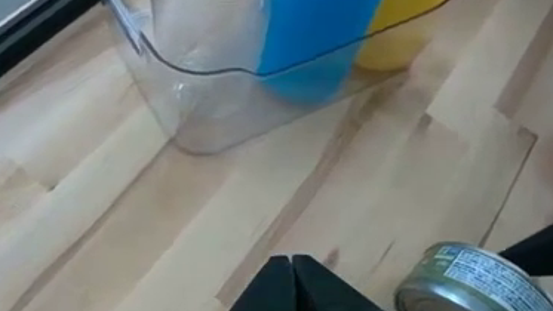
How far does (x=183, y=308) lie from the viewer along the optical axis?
0.29 metres

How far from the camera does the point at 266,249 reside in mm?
319

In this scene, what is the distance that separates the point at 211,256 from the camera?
310 mm

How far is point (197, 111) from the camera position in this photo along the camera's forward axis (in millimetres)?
361

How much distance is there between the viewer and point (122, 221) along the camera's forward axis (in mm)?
311

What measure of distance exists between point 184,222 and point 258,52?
0.409 feet

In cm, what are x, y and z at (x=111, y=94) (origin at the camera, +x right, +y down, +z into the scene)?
(-12.4, -4.6, 35.7)

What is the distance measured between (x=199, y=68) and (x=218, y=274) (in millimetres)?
131

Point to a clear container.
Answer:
(200, 82)

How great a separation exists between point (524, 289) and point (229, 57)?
209mm

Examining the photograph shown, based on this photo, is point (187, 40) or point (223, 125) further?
point (223, 125)

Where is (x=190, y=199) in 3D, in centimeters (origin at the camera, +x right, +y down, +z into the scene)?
(-6.0, 3.0, 32.7)

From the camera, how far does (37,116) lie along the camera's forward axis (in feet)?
1.11

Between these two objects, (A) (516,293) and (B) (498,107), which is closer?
(A) (516,293)

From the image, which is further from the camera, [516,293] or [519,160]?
[519,160]

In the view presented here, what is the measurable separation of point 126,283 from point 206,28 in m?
0.16

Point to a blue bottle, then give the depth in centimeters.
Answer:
(326, 0), 29.0 centimeters

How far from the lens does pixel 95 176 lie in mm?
323

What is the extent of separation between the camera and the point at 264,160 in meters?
0.35
